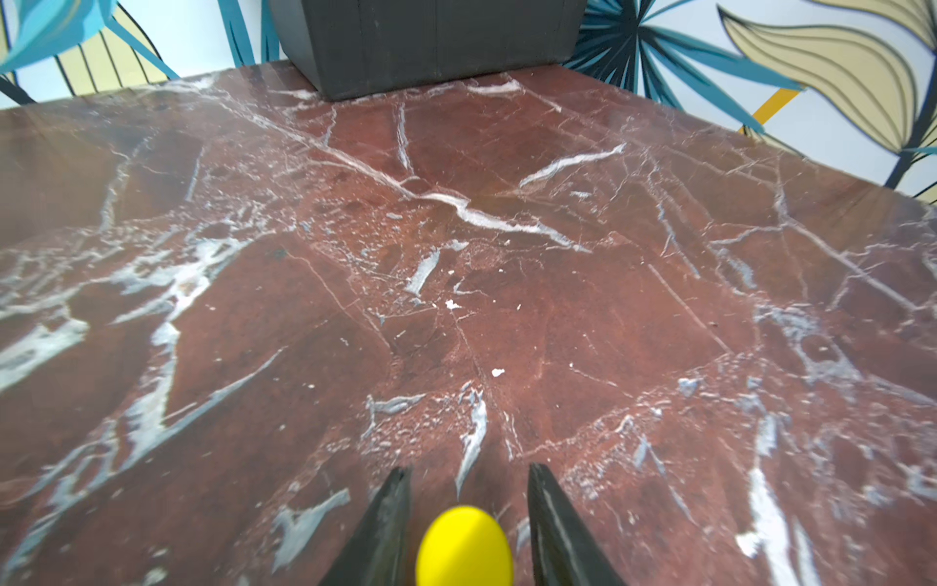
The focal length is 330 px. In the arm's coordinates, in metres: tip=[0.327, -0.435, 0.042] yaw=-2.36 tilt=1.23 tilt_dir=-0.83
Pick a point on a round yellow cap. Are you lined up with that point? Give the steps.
Round yellow cap: at (463, 544)
Going straight down, the gripper lands at: (460, 501)
Gap right in the picture ≈ -0.001 m
Gap up in the picture ≈ -0.015 m
Picture right, in the arm's axes = (cos(yaw), sin(yaw)) = (cos(-2.36), sin(-2.36)) = (-0.710, -0.704)
Picture up, in the arm's axes = (-sin(yaw), cos(yaw)) = (0.704, -0.710)
Move = gap right × picture right + gap up × picture up = -0.001 × (-0.710, -0.704) + (-0.015) × (0.704, -0.710) = (-0.010, 0.011) m
Target = tip + move = (0.327, -0.435) + (-0.010, 0.011) = (0.317, -0.424) m
Length of the move = √((-0.010)² + 0.011²) = 0.015 m
Lined up (within 0.02 m)? 0.015 < 0.02, so yes
